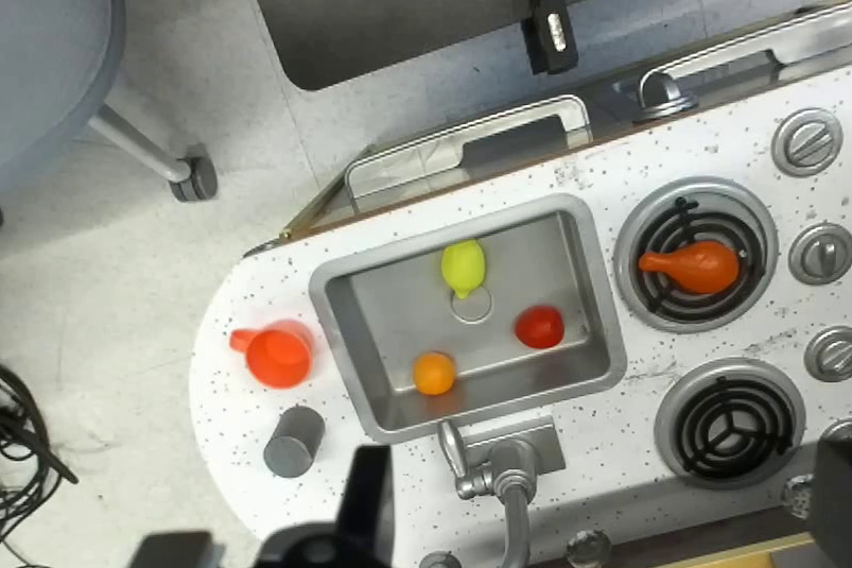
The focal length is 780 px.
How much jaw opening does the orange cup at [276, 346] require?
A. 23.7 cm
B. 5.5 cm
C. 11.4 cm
B.
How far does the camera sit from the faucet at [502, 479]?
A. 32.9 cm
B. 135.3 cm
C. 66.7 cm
C.
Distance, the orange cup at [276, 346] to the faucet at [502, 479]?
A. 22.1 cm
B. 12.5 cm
A.
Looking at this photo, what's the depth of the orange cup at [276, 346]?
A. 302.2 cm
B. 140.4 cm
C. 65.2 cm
C.
